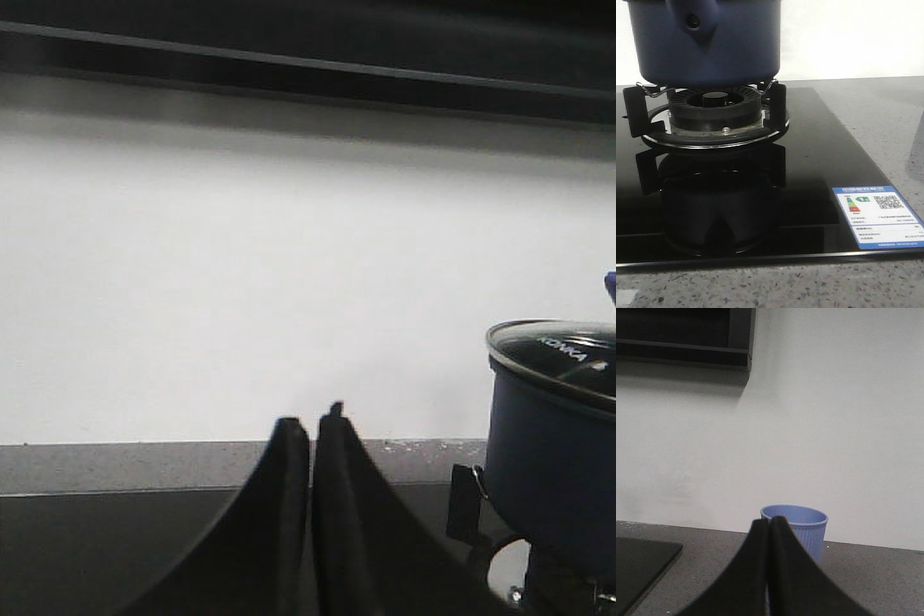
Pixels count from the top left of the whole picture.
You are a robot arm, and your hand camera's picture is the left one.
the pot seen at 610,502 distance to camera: 0.285 meters
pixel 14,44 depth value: 0.410 meters
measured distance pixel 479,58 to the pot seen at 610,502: 0.362 meters
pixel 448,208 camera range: 0.571 meters
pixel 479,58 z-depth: 0.504 meters
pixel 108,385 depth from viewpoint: 0.544 meters
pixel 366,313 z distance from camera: 0.578 meters
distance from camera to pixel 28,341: 0.523 meters
